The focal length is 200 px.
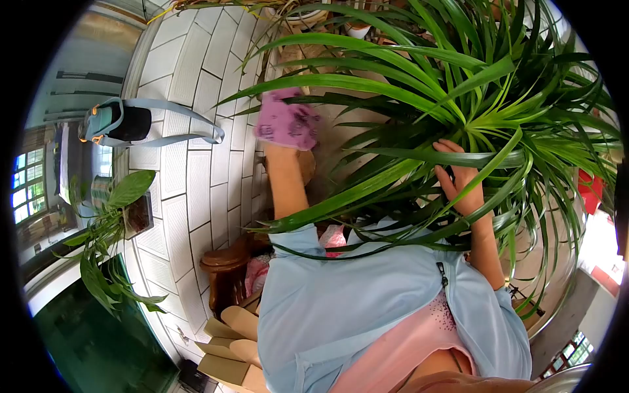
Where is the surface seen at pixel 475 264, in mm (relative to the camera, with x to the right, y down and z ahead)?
(294, 108, 297)

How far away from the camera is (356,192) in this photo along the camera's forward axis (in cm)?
29.4

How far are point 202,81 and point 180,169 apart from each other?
305mm

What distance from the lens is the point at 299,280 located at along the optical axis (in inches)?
10.46

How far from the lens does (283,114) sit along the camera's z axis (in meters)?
0.313

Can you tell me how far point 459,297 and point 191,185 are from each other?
0.746 m

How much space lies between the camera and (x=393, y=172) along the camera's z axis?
0.298 metres

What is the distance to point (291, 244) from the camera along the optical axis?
35.1cm

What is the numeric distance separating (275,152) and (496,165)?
1.063ft

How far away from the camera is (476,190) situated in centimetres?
27.5

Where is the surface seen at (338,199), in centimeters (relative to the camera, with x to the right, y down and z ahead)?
(2.3, -1.4, 29.5)

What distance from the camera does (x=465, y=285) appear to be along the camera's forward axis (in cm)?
20.9

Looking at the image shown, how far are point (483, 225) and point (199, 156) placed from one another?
81.3 centimetres

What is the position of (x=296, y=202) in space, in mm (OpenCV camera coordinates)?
(-47, -12, 364)

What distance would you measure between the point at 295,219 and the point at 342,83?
22.1cm

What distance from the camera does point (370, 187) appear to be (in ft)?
0.962

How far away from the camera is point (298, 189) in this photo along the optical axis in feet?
1.180
